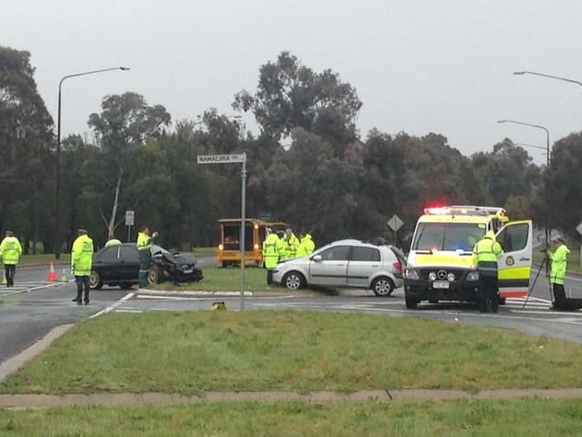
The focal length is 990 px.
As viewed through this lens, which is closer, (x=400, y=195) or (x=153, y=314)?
(x=153, y=314)

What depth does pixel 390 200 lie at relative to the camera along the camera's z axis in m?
71.0

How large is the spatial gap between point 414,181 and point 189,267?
44.5 meters

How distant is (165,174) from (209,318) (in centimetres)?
6104

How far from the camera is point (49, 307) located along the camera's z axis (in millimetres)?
21281

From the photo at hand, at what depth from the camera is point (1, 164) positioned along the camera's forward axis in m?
60.5

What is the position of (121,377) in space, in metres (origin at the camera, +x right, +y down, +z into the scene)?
(-1.80, 1.69, 10.56)

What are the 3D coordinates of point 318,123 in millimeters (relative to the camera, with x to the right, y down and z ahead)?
(2140, -7245, 76051)

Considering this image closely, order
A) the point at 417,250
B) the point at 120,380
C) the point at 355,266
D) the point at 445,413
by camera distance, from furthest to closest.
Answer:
the point at 355,266, the point at 417,250, the point at 120,380, the point at 445,413

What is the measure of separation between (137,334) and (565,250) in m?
12.0

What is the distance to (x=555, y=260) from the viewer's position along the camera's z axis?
2234cm

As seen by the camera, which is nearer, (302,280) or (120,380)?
(120,380)

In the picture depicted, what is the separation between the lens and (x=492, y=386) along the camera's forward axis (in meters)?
10.3

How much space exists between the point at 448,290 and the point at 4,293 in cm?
1212

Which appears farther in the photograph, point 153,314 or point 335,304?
point 335,304

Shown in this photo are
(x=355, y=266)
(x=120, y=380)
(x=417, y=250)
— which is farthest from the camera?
(x=355, y=266)

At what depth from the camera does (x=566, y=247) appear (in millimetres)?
23477

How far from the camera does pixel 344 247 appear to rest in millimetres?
27585

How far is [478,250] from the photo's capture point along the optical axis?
21227 mm

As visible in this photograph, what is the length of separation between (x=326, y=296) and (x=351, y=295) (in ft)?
3.81

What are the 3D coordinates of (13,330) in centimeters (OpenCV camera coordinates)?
(-459, 184, 1642)

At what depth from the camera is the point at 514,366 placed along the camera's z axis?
11477 mm

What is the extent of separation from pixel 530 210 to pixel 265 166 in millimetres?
20407
